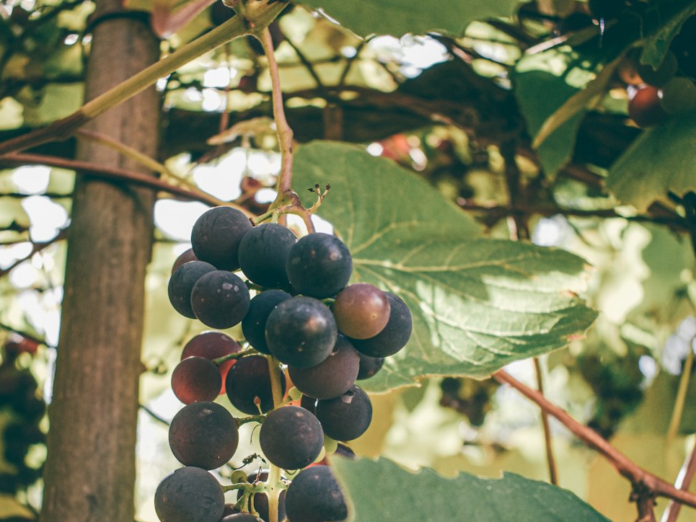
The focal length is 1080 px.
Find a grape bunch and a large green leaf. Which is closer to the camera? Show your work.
Grape bunch: at (275, 396), depth ≈ 28.0 cm
Large green leaf: at (443, 270), depth ≈ 35.7 cm
Depths: 28.0 < 35.7
Answer: grape bunch
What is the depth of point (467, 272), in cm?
35.5
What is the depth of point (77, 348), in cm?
34.2
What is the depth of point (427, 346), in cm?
34.0
